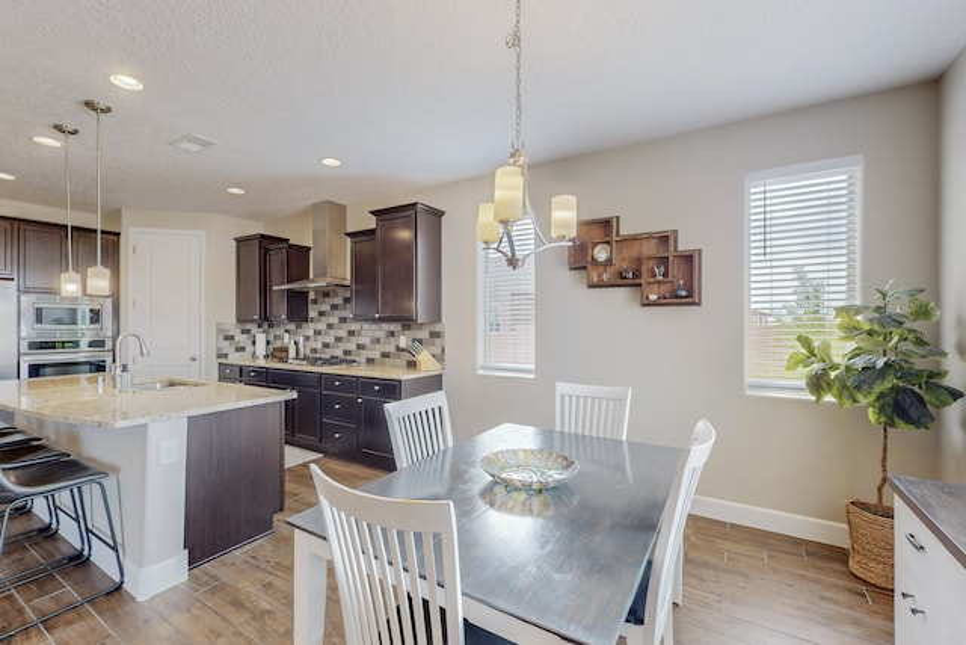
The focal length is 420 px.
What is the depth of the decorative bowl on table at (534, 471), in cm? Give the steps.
Endpoints: (481, 467), (578, 467)
Actual size ≈ 39.0 cm
Size in the image = 578 − 481 = 97 px
Depth = focal length × actual size ÷ size in the image = 420 × 39.0 ÷ 97 = 168.9 cm
